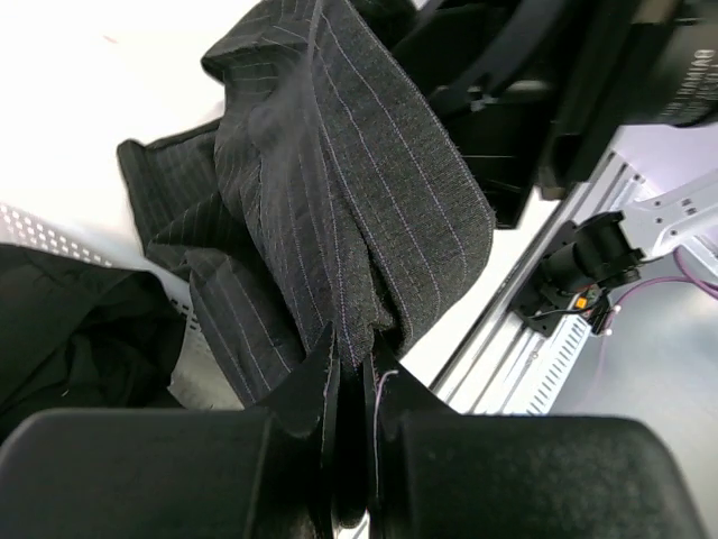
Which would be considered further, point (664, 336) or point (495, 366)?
point (664, 336)

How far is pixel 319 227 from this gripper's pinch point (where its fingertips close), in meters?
0.038

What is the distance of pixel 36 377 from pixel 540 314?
542mm

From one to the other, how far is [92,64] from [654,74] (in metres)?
0.601

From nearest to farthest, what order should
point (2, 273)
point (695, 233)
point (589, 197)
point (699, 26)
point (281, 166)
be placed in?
1. point (699, 26)
2. point (281, 166)
3. point (2, 273)
4. point (695, 233)
5. point (589, 197)

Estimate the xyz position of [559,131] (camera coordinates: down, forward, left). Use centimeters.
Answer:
(-4.6, 14.0, -6.4)

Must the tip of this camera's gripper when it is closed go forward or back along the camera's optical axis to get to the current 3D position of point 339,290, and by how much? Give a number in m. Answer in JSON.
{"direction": "back", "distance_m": 0.025}

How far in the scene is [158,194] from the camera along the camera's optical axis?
1.570 ft

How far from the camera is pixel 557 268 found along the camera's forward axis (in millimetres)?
584

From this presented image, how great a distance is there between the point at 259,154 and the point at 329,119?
9.2 centimetres

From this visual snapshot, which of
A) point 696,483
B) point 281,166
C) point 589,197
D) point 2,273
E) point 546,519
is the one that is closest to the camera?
point 546,519

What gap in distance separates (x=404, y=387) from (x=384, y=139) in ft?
0.260

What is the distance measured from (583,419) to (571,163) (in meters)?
0.146

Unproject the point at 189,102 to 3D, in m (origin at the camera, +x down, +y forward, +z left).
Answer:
(-0.215, 0.546, 0.216)

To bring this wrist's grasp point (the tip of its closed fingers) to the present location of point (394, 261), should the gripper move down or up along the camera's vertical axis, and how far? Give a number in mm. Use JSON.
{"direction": "up", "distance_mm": 23}

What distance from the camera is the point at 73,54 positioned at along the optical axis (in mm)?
521

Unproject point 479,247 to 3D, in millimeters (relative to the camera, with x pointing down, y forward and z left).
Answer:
(-8, 131, -36)

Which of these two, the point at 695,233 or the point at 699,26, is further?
the point at 695,233

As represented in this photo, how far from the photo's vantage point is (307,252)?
0.160m

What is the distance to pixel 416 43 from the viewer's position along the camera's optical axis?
180 millimetres

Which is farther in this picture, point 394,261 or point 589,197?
point 589,197

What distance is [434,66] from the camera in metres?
0.188

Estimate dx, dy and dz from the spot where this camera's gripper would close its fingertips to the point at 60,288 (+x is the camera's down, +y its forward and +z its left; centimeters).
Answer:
(-1.0, 12.6, 19.0)

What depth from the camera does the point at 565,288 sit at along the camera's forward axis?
585 mm

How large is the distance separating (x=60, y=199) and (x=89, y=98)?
13.6 centimetres

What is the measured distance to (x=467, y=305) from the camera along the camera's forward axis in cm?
56.7

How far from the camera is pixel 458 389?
1.714 ft
